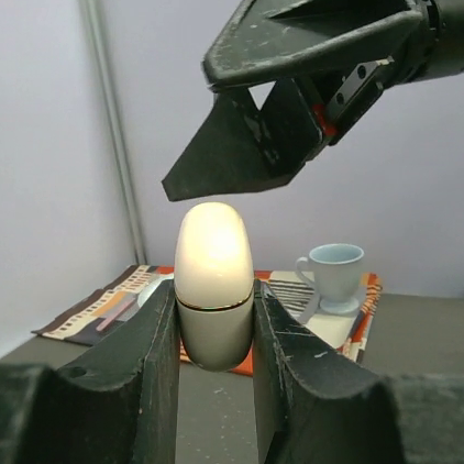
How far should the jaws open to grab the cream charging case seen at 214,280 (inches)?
0.9 inches
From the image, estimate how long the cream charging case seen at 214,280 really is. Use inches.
2.0 inches
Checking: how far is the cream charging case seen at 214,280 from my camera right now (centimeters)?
11.7 centimeters
